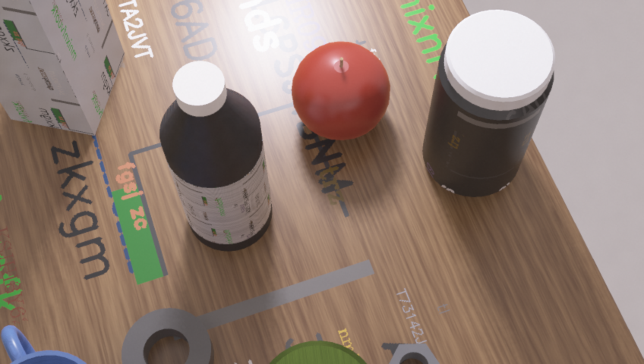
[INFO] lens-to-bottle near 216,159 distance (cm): 57.4
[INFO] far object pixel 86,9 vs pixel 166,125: pixel 86,9
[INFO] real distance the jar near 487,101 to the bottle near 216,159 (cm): 17.3
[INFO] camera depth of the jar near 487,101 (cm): 59.0
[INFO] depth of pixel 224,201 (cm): 61.7
